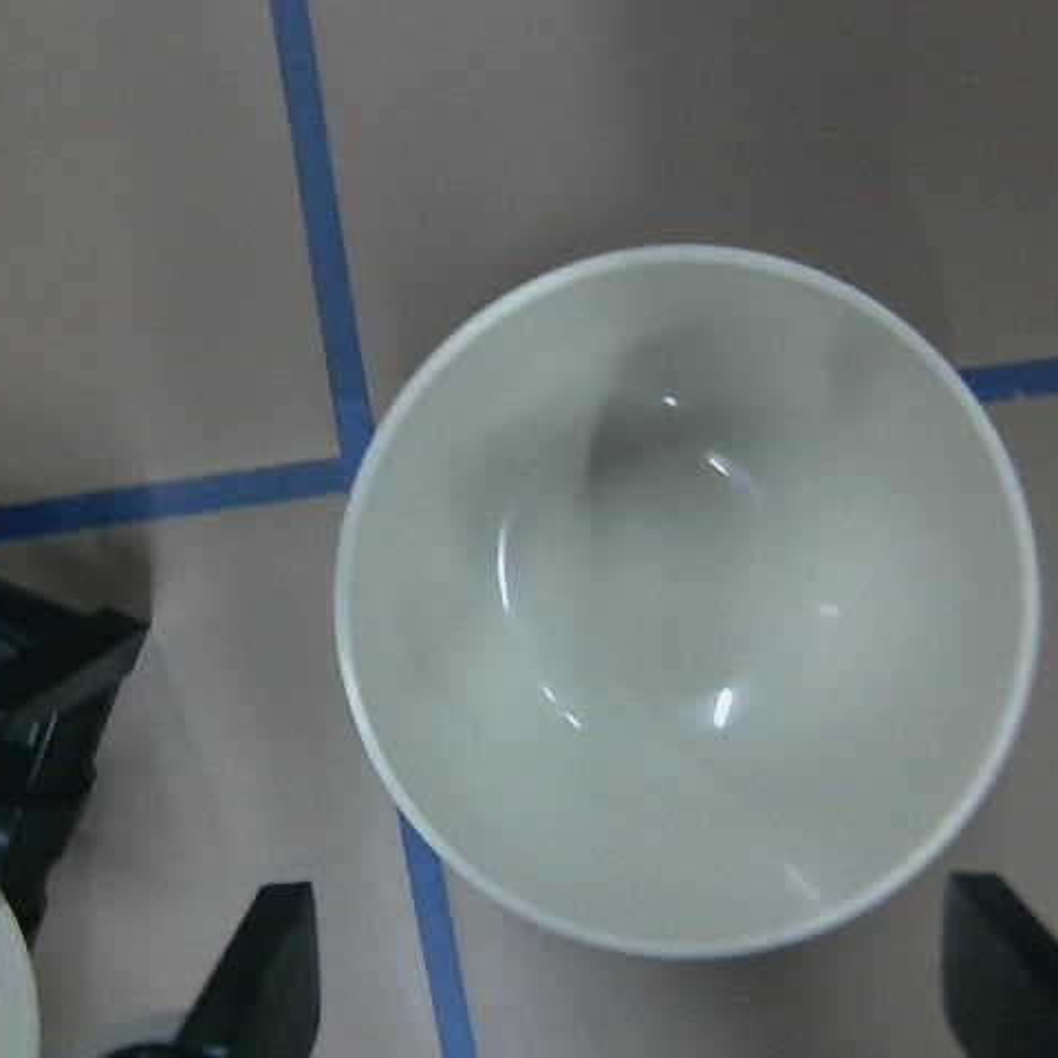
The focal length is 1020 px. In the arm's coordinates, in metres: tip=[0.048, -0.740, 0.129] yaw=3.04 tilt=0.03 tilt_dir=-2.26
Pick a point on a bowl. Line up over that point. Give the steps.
Bowl: pixel (686, 560)
Where the gripper would land: (584, 695)
Gap right in the image ~ 0.029 m
Gap up in the image ~ 0.037 m
Image right, in the arm's axes = (cos(yaw), sin(yaw)) = (cos(3.04), sin(3.04)) = (-0.995, 0.101)
Image up, in the arm's axes = (-sin(yaw), cos(yaw)) = (-0.101, -0.995)
Move = gap right * image right + gap up * image up = 0.029 * (-0.995, 0.101) + 0.037 * (-0.101, -0.995) = (-0.033, -0.034) m
Target = tip + move = (0.048, -0.740) + (-0.033, -0.034) = (0.015, -0.774) m
Distance to move = sqrt((-0.033)**2 + (-0.034)**2) = 0.047 m
Lined up before the move (within 0.02 m)? 0.047 >= 0.02, so no
